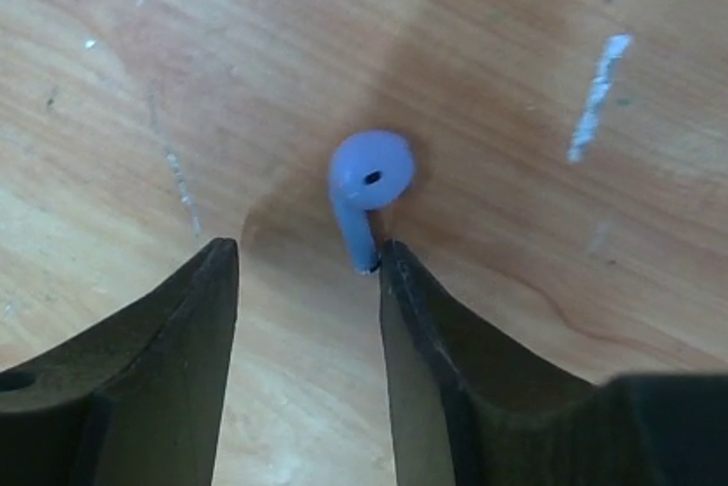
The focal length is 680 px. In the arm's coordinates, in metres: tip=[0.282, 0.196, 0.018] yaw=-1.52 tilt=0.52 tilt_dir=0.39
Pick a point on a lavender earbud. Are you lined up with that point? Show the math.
Lavender earbud: at (370, 165)
Spot straight below the gripper: (313, 248)
Error right in the image ≈ 0.013 m
Error up in the image ≈ 0.023 m
Image right, in the arm's axes = (cos(yaw), sin(yaw)) = (cos(-1.52), sin(-1.52)) = (0.051, -0.999)
Image up, in the arm's axes = (-sin(yaw), cos(yaw)) = (0.999, 0.051)
Move = error right × image right + error up × image up = 0.013 × (0.051, -0.999) + 0.023 × (0.999, 0.051) = (0.024, -0.012) m
Target = tip + move = (0.282, 0.196) + (0.024, -0.012) = (0.306, 0.184) m
Length of the move = √(0.024² + (-0.012)²) = 0.027 m
Lined up (within 0.02 m)? 0.027 ≥ 0.02, so no
